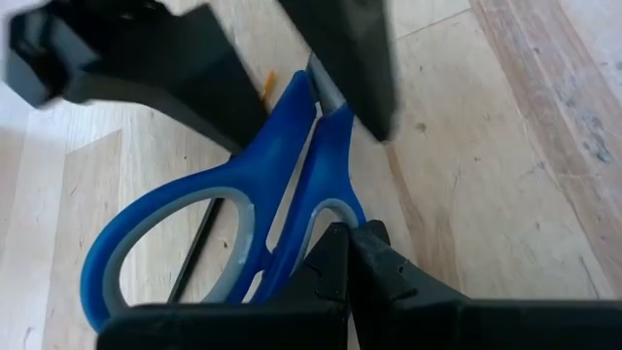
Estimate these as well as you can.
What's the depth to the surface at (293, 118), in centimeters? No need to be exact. 10 cm
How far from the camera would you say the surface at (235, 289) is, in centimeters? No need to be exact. 9 cm
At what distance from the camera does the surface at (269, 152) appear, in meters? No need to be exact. 0.10 m
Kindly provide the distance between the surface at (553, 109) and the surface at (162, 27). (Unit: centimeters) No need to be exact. 14 cm
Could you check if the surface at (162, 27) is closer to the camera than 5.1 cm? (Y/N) N
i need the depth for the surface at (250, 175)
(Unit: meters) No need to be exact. 0.09 m
